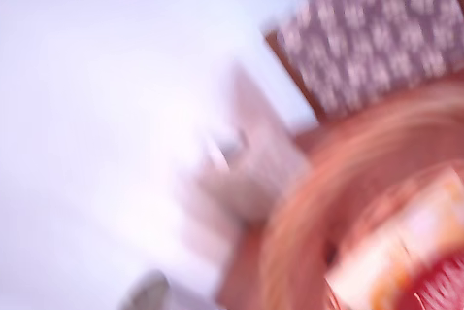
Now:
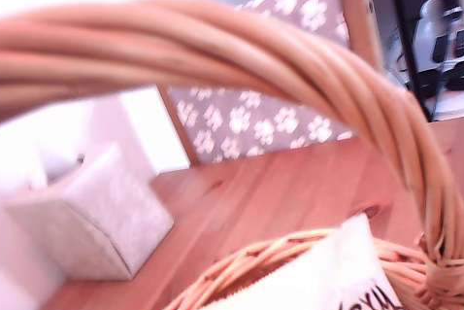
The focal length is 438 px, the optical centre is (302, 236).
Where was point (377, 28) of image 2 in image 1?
out of view
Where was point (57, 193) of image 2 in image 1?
[239, 168]
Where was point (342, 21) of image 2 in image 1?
out of view
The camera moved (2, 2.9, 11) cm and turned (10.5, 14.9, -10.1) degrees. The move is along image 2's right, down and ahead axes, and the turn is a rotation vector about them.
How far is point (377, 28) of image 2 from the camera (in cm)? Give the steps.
Same point in image 1: out of view, so can't triangulate
Depth by eye ≈ 48.8 cm
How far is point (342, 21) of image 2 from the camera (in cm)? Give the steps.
Same point in image 1: out of view, so can't triangulate
Depth by eye ≈ 48.2 cm
